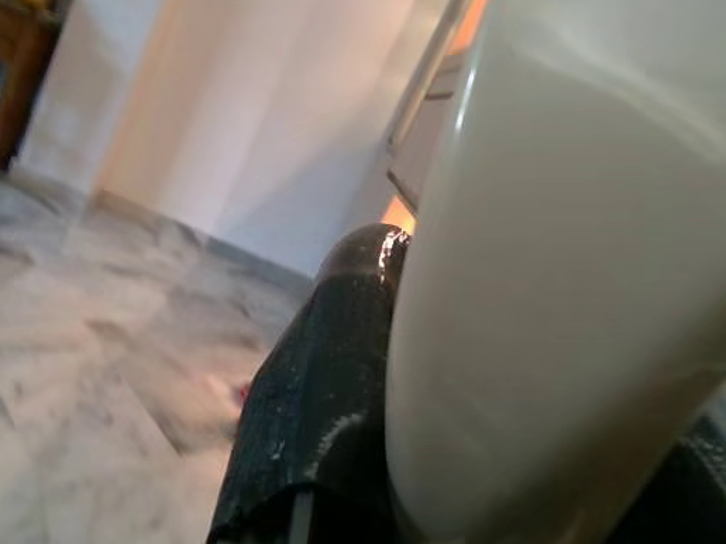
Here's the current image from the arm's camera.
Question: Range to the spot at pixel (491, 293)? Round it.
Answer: 0.06 m

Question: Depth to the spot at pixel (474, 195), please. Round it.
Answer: 0.06 m

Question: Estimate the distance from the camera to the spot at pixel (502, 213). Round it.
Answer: 0.06 m

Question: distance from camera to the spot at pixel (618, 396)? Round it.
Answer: 0.06 m

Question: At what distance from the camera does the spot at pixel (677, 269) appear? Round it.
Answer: 0.06 m

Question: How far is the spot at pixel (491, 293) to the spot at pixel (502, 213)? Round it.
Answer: 0.01 m

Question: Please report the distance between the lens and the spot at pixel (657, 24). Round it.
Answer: 0.05 m

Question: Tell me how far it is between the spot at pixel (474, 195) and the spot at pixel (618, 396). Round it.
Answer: 0.03 m

